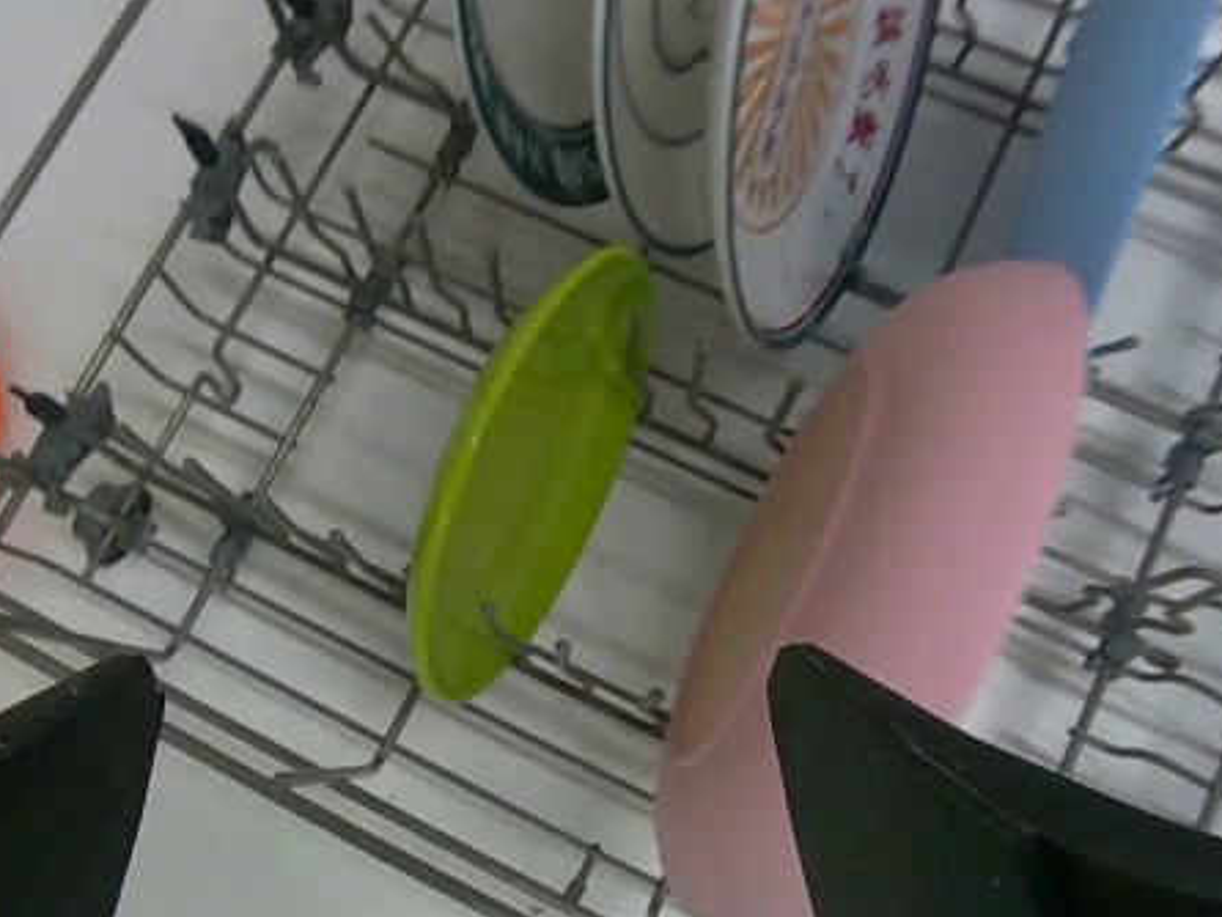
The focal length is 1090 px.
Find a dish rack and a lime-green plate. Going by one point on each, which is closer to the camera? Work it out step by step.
Dish rack: at (204, 498), depth ≈ 42.6 cm
Lime-green plate: at (534, 454), depth ≈ 33.0 cm
Depths: 33.0 < 42.6
Closer: lime-green plate
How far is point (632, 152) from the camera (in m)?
0.322
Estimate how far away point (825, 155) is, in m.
0.396
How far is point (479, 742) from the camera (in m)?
0.425
